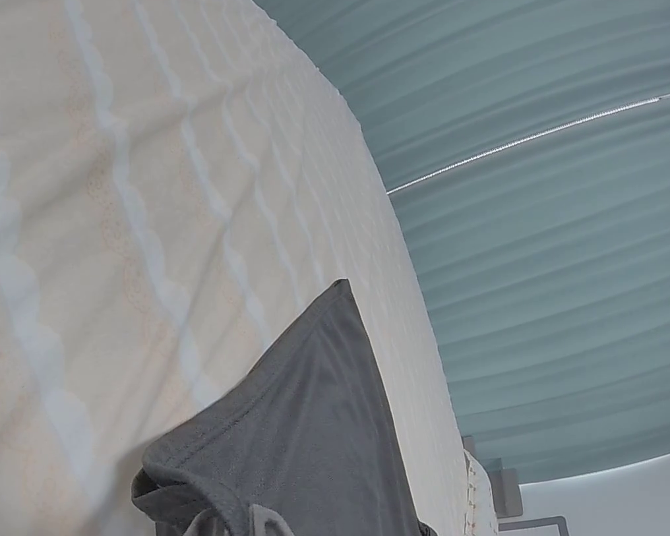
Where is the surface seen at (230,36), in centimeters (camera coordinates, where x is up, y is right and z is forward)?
(31.7, -11.9, 41.3)

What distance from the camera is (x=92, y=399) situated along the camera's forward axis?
10.3 centimetres

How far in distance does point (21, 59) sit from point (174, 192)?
11.7cm

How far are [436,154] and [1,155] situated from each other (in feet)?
5.59

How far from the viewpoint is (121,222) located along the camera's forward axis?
0.15 meters

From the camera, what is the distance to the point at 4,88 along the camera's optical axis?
4.11 inches

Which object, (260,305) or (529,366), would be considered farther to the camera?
(529,366)

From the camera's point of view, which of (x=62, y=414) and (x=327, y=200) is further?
(x=327, y=200)

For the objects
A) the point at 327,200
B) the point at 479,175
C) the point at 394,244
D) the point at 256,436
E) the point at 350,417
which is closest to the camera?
the point at 256,436

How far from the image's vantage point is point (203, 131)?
0.833 feet

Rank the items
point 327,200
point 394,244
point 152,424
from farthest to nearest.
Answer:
point 394,244
point 327,200
point 152,424

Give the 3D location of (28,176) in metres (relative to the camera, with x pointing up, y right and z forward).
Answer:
(0.046, -0.124, 0.107)

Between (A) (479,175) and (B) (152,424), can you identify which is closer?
(B) (152,424)

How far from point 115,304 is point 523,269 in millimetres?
1775

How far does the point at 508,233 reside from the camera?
1.59 meters

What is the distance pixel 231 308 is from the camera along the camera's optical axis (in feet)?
0.69

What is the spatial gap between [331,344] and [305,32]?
191.2cm

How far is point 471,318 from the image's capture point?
1701 mm

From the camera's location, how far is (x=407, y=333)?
2.586 ft

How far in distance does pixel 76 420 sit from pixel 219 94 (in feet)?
1.01

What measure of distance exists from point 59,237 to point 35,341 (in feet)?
0.16

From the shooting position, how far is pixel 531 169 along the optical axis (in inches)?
59.91

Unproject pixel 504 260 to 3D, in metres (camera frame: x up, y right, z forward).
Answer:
(0.057, 0.797, 1.618)
